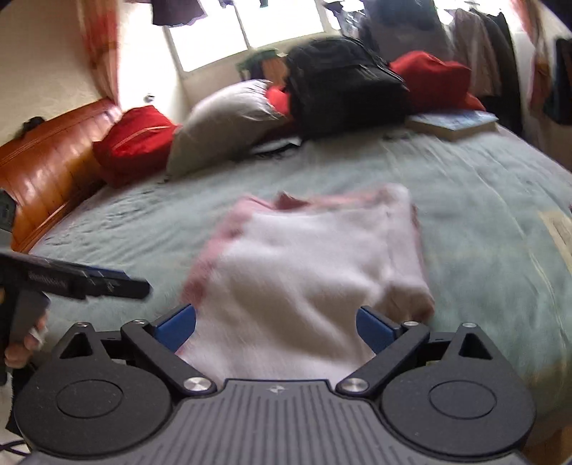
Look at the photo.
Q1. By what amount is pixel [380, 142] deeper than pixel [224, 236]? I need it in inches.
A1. 10.1 inches

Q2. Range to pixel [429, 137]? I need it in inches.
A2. 21.5 inches

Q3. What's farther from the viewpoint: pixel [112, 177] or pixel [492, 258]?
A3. pixel [112, 177]

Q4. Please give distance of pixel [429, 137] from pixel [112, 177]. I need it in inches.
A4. 51.6 inches

